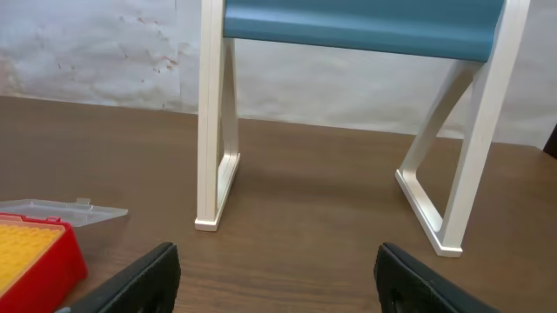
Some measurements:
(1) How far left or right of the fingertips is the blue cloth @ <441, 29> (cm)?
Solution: 15.1 cm to the right
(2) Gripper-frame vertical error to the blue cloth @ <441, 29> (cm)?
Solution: 5.8 cm up
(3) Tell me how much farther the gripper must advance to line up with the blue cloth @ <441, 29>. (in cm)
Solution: about 22.6 cm
